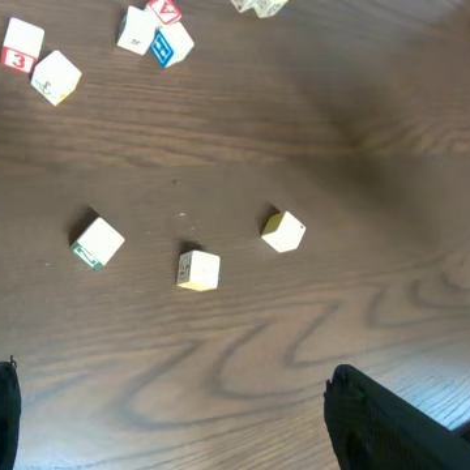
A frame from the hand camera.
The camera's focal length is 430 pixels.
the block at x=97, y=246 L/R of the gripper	Left
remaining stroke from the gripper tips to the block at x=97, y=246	9.7 in
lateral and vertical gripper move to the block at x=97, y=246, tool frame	Left 2.5 in, down 3.7 in
